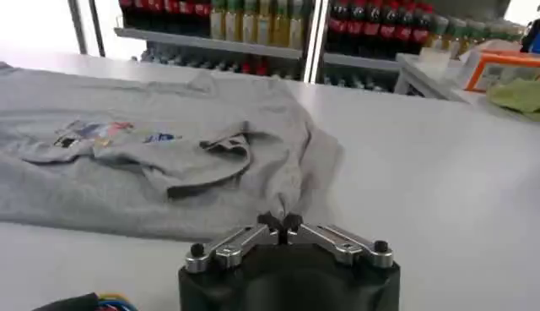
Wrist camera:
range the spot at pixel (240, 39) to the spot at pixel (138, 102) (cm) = 98.6
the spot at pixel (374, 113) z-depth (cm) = 48.9
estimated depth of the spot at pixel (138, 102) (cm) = 42.2
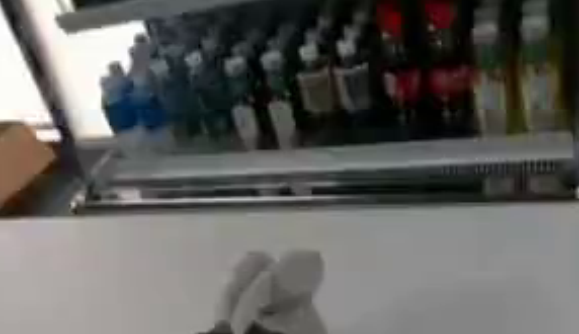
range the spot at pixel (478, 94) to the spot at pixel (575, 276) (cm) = 84.2
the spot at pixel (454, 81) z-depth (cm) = 110.4
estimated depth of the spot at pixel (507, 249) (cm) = 32.5
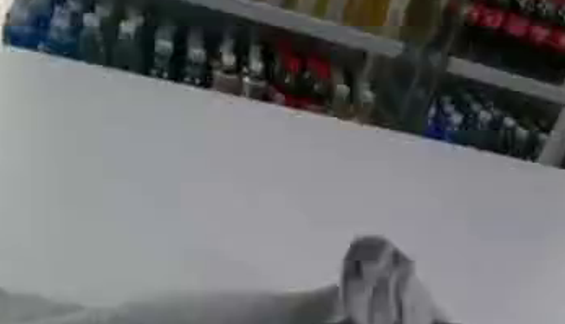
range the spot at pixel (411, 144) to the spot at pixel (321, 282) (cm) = 28.7
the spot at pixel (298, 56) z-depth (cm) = 139.8
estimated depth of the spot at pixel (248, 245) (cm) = 35.4
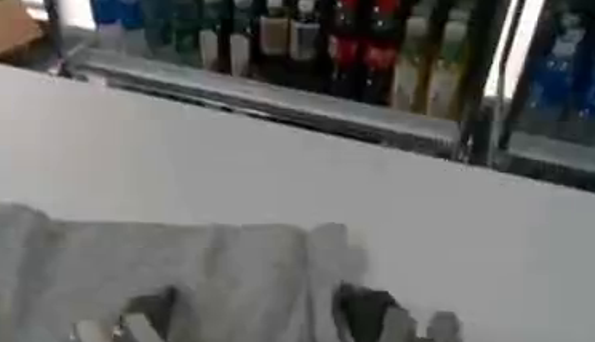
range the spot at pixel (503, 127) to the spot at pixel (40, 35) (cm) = 178.2
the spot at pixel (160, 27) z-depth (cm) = 120.2
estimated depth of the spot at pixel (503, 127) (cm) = 98.8
